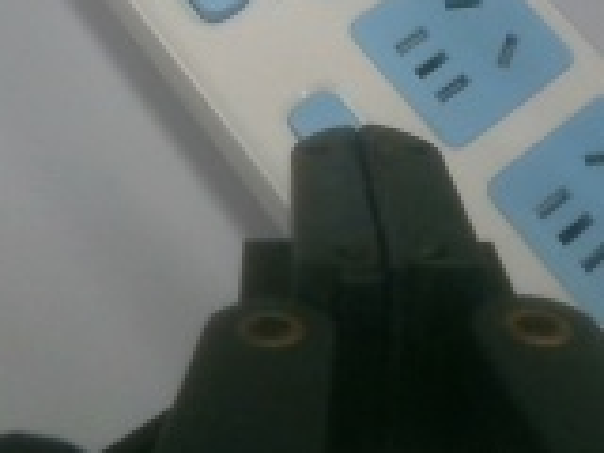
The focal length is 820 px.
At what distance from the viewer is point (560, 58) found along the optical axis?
16.6 cm

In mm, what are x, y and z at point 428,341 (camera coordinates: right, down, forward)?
(12, 11, 82)

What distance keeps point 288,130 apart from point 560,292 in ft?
0.196

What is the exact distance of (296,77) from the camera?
16.3 cm

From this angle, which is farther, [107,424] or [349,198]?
[107,424]

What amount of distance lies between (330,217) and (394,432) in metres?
0.023

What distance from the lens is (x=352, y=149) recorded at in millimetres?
112

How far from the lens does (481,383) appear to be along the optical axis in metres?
0.072

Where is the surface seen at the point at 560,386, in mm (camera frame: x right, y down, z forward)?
(20, 12, 66)

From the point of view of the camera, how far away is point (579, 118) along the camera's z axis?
163mm

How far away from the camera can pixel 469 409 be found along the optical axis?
0.076 meters

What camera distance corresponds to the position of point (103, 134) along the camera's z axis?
0.188 meters

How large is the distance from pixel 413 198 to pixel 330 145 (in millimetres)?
23

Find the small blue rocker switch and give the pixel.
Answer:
[322, 115]

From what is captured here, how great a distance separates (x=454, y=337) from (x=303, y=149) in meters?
0.040

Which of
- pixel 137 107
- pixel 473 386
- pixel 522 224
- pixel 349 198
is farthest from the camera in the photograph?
pixel 137 107

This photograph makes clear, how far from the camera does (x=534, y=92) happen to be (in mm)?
164

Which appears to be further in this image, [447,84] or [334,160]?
[447,84]
